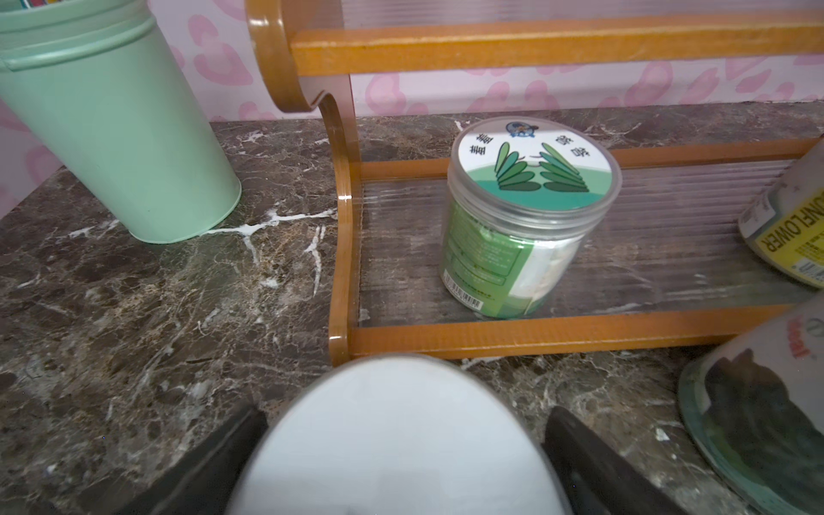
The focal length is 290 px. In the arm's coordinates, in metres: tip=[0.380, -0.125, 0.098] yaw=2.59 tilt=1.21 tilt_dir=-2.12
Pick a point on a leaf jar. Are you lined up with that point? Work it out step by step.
Leaf jar: at (533, 179)
Where the gripper would land if it went straight down: (403, 419)
Offset right in the image ≈ 0.063 m
Offset up in the image ≈ 0.090 m
Image right, in the arm's axes = (cos(yaw), sin(yaw)) = (cos(2.59), sin(2.59)) = (-0.852, 0.524)
Image up, in the arm's axes = (-sin(yaw), cos(yaw)) = (-0.524, -0.852)
Move = offset right · image right + offset up · image up = 0.063 · (-0.852, 0.524) + 0.090 · (-0.524, -0.852) = (-0.101, -0.044) m
Target = tip + move = (0.380, -0.125) + (-0.101, -0.044) = (0.279, -0.169) m
Distance to move = √((-0.101)² + (-0.044)²) = 0.110 m
Lined up (within 0.02 m)? 0.110 ≥ 0.02, so no
